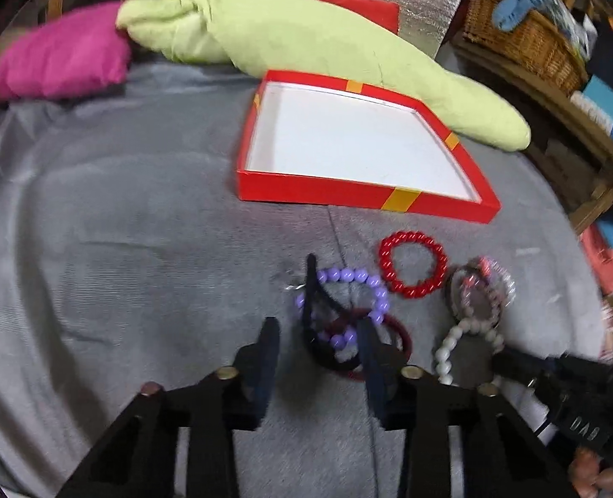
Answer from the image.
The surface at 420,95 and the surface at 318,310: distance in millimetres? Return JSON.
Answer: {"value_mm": 415}
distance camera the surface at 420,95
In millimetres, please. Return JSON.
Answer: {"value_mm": 361}
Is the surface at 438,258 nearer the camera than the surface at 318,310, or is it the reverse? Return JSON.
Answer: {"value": "surface at 318,310"}
